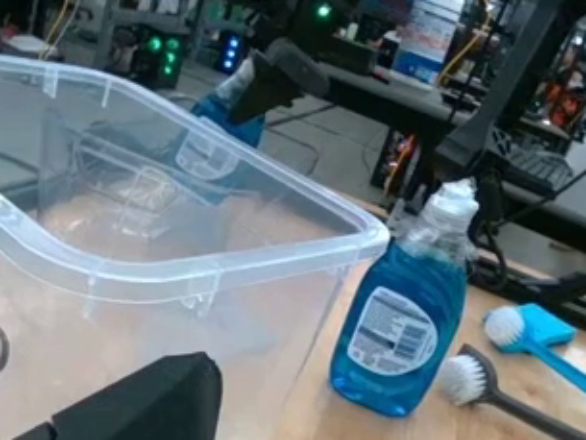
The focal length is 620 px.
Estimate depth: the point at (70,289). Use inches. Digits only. 7.1
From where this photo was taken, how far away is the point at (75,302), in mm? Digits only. 197
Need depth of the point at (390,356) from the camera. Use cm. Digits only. 40.9
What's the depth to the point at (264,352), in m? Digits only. 0.284
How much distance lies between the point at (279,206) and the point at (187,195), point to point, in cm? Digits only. 7.6
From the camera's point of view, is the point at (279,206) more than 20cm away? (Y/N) Y
